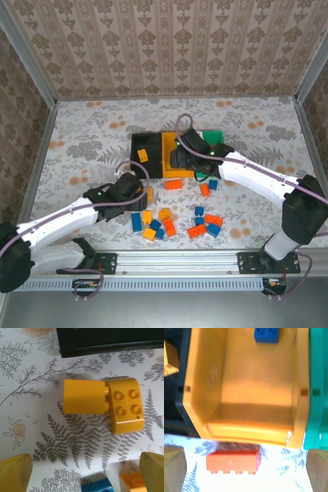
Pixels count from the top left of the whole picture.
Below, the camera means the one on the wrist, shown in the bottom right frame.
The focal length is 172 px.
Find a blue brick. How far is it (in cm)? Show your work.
Position in the image: (267, 328)
Opposite edges: (254, 328), (278, 329)
Span in pixels = √((278 - 254)² + (329 - 328)²) = 24 px
Actual span ≈ 3.1 cm
Distance from the camera = focal length · actual span / span in pixels = 172 · 3.1 / 24 = 22.2 cm
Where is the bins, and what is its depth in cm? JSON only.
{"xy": [302, 375], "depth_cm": 15.1}
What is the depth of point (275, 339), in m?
0.226
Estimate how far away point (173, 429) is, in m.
0.219
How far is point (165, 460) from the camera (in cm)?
7.8
